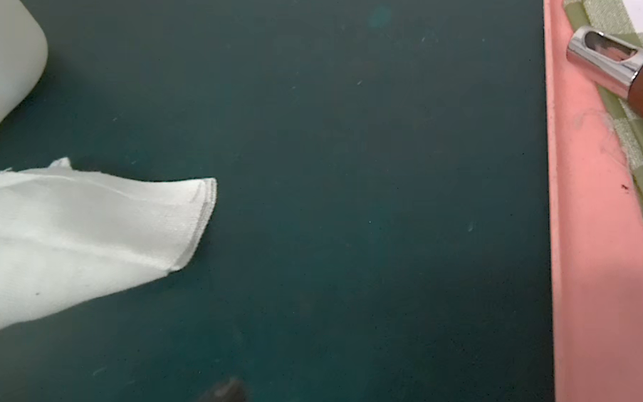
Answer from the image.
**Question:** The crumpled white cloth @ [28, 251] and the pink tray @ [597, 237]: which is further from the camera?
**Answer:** The crumpled white cloth

